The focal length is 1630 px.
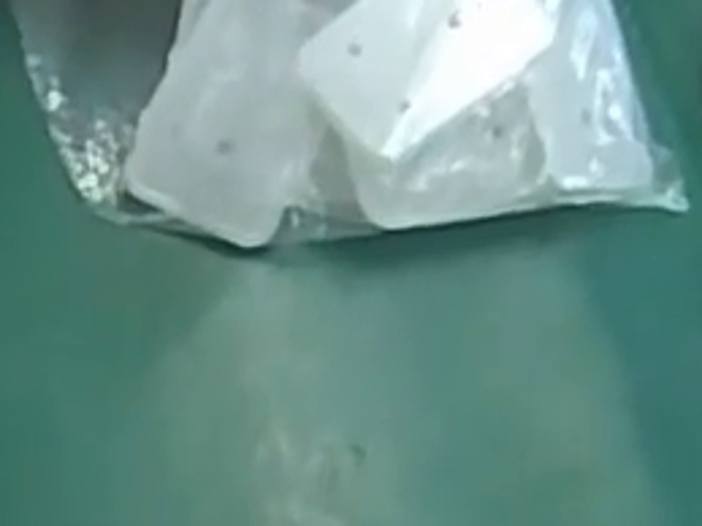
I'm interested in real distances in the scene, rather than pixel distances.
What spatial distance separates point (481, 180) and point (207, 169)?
7.3 cm

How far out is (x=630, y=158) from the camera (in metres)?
0.453

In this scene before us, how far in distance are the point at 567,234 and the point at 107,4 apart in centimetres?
15.4

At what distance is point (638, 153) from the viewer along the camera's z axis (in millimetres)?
453

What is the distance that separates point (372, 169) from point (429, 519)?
94 millimetres

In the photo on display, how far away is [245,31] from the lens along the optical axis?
0.435 metres

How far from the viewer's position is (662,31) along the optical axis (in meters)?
0.524

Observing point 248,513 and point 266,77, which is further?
point 266,77

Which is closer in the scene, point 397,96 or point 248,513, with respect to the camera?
point 248,513

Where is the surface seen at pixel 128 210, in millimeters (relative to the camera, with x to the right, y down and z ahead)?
(-58, -14, 425)

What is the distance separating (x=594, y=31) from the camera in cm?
46.7

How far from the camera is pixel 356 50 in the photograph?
0.429 m

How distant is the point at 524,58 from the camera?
0.439m

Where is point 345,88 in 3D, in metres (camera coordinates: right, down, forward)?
(-0.001, -0.045, 0.426)

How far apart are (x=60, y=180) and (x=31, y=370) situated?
0.178 ft

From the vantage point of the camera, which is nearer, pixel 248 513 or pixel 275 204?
pixel 248 513

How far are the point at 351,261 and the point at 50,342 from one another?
0.270ft

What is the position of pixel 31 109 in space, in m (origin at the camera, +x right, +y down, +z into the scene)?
(-0.086, -0.041, 0.441)

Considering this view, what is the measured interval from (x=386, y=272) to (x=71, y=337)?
0.280 ft

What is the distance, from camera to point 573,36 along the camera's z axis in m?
0.461

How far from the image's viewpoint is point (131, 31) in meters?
0.487
